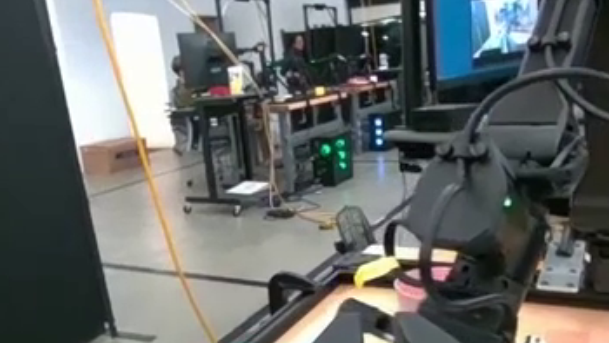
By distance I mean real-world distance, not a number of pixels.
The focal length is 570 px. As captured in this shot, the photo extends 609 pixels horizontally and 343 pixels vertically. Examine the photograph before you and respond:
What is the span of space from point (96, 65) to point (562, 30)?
5.479 m

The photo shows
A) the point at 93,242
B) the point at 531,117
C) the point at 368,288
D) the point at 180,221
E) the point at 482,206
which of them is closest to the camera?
the point at 482,206

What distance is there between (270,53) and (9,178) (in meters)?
3.303

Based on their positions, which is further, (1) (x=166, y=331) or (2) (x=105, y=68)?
(2) (x=105, y=68)

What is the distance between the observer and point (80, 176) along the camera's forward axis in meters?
2.681

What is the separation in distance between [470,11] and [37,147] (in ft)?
6.377

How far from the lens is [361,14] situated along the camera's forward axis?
5.726 meters

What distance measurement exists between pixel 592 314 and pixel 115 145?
5.366 metres

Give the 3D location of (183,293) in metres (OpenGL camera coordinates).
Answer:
(-0.709, -0.717, -3.263)

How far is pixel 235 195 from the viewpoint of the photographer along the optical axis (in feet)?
16.039

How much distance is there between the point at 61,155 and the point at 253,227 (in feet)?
6.464

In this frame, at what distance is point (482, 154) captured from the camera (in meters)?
0.350

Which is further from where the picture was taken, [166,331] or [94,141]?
[94,141]

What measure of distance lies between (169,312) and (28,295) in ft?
2.676

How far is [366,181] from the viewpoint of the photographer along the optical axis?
5.058 meters

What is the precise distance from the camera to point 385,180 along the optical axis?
5.038m

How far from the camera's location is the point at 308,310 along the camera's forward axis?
2.479 ft

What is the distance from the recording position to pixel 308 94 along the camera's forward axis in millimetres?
5024

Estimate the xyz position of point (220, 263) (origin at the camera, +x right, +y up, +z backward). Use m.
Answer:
(-0.545, -0.600, -3.617)

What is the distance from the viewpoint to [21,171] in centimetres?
237.4

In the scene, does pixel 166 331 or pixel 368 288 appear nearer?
pixel 368 288

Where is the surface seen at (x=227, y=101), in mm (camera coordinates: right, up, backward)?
(-638, 562, -4760)

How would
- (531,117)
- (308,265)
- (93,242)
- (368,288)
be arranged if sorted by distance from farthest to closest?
(308,265), (93,242), (368,288), (531,117)
